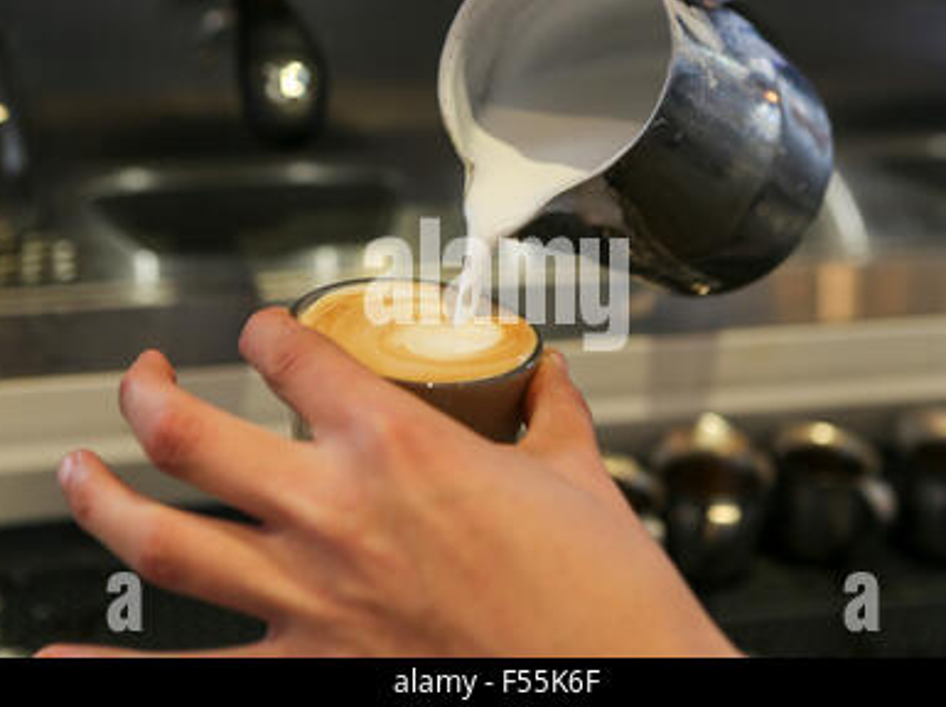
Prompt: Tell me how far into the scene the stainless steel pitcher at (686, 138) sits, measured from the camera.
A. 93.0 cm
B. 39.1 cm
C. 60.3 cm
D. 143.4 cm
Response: C.

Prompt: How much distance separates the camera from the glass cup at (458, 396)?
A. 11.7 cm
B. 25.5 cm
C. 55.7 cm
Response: C.

